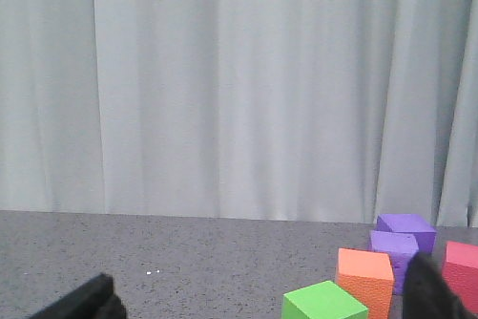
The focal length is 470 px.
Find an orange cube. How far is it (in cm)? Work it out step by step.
Pixel: (363, 274)
Opposite edges: (336, 283), (392, 290)
Size in pixels = √((392 - 336)² + (290 - 283)²) = 56 px
Actual size ≈ 6.1 cm
Distance from the camera = focal length × actual size / size in pixels = 470 × 6.1 / 56 = 51.2 cm
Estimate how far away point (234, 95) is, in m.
0.714
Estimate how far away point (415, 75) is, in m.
0.688
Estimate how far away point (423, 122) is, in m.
0.724
